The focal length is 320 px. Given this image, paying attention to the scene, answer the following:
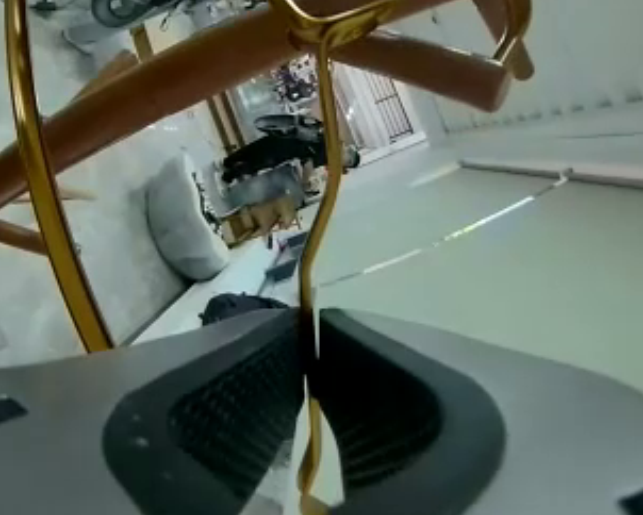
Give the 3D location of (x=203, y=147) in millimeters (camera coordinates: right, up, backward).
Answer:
(-1333, 1172, -3281)

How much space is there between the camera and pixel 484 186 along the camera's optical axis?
7.688 feet

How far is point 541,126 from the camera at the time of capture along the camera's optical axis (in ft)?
6.453

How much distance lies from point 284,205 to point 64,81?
2.432 m

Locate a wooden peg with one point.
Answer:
(441, 71)

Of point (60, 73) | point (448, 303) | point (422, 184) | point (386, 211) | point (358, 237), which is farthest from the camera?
point (422, 184)

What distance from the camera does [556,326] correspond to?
829 mm

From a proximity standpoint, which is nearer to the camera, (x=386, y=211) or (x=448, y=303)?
(x=448, y=303)

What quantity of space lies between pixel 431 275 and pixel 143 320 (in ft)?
5.162

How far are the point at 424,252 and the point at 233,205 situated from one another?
2594 mm

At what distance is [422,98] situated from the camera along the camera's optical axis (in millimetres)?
4156

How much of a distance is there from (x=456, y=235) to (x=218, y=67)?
1824 millimetres

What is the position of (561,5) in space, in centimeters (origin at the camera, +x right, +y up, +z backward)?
(148.8, 136.7, -124.8)

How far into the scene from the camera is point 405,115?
617.2 centimetres

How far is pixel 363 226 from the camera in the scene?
276.2 cm

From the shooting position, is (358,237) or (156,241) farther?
(358,237)

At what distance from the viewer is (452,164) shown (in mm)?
3507

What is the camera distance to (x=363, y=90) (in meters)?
6.095
